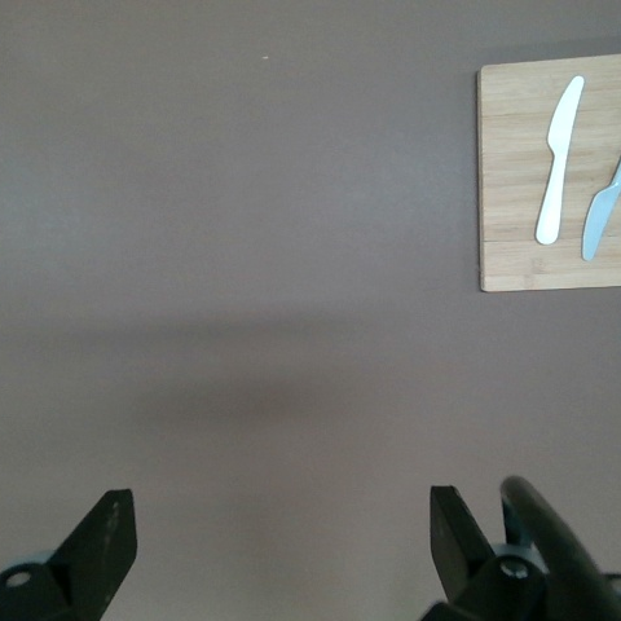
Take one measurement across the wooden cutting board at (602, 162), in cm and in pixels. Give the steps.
True size ~ 23.7 cm
Edge pixels: (599, 57), (607, 284)
Apparent size = sqrt((607 - 599)**2 + (284 - 57)**2) = 227 px
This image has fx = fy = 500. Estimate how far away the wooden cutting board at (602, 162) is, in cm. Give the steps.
Depth = focal length * true size / apparent size = 500 * 23.7 / 227 = 52.2 cm
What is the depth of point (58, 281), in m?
0.600
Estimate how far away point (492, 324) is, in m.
0.568
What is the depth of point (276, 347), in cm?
59.1
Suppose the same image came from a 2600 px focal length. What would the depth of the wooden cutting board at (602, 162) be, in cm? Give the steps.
Depth = focal length * true size / apparent size = 2600 * 23.7 / 227 = 271.5 cm
